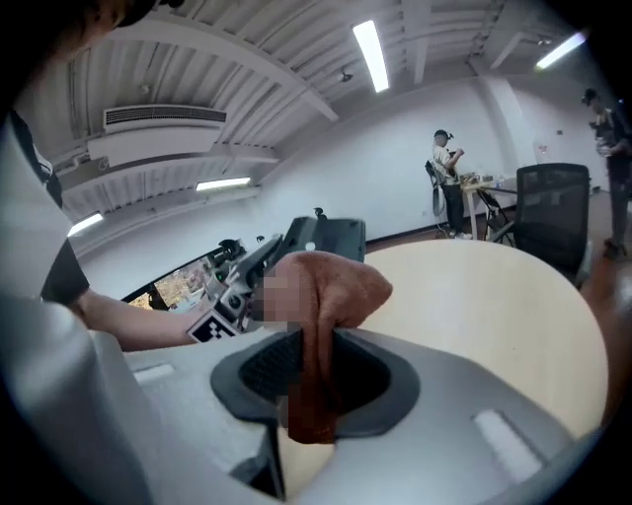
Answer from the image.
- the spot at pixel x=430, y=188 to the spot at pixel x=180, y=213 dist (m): 5.574
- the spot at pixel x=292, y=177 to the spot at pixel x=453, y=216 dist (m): 3.532
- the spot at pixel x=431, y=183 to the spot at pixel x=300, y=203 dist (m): 2.972
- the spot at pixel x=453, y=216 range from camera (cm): 175.5
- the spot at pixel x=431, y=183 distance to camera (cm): 225.3
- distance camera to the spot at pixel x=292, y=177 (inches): 140.8
